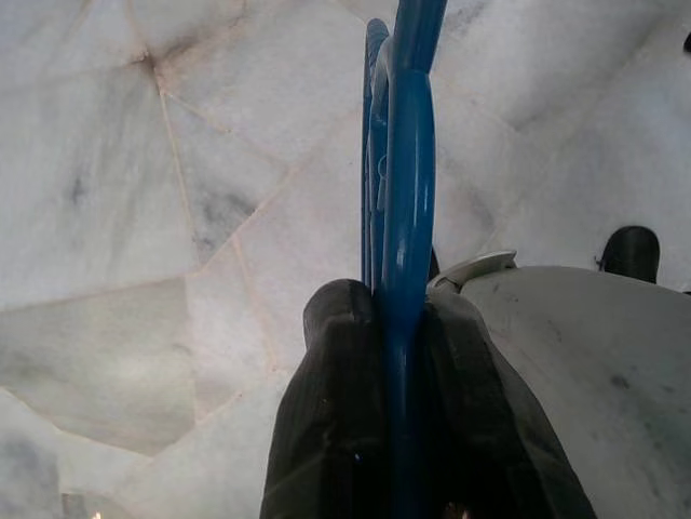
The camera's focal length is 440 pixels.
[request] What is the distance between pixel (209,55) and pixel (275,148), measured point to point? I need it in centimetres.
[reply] 16.6
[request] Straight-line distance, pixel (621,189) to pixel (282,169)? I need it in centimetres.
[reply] 47.8
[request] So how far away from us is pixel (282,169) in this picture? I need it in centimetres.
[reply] 63.6
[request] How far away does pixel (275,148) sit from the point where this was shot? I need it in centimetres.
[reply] 63.4
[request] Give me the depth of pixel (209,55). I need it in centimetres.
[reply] 63.2
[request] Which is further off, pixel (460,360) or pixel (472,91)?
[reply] pixel (472,91)
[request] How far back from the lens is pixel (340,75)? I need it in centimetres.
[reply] 62.2
